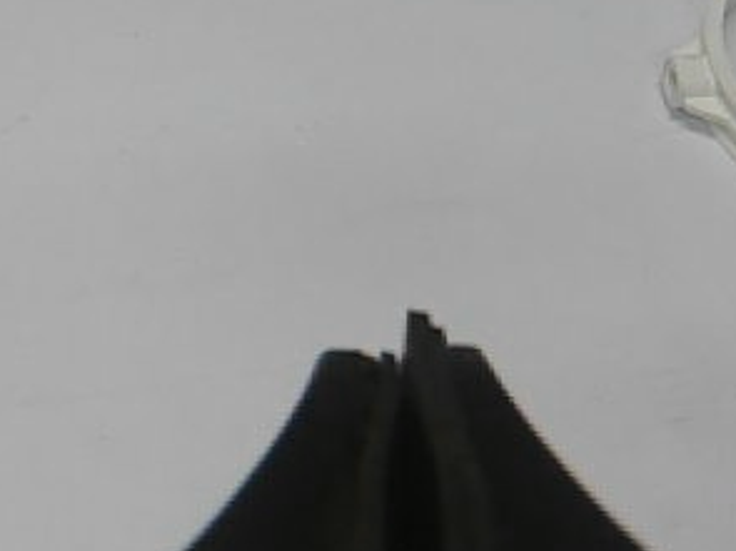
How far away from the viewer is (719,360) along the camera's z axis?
0.36m

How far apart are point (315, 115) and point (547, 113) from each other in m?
0.08

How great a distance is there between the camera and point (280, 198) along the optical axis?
38.6cm

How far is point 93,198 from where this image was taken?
1.256ft

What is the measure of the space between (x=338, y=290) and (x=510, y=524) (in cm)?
28.3

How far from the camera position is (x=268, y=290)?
1.209 ft

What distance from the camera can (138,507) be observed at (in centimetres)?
33.2

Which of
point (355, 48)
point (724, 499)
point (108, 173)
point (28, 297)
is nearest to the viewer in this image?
point (724, 499)

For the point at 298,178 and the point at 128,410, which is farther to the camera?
the point at 298,178

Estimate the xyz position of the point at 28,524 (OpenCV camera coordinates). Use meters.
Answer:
(-0.088, 0.064, 0.329)

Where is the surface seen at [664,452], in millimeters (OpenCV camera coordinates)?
(83, 49, 347)

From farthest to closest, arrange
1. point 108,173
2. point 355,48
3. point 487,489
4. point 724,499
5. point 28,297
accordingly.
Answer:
point 355,48 > point 108,173 > point 28,297 > point 724,499 > point 487,489

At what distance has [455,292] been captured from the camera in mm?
372

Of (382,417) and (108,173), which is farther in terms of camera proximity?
(108,173)

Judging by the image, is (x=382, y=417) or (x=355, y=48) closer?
(x=382, y=417)

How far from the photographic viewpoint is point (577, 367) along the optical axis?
1.180ft

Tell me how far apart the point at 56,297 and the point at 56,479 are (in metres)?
0.06

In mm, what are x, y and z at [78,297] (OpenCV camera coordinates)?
(-85, 6, 364)

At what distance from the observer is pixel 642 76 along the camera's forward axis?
421 millimetres

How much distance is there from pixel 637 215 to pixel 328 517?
1.031 ft

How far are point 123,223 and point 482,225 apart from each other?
0.11 meters

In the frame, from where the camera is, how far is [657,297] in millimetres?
374
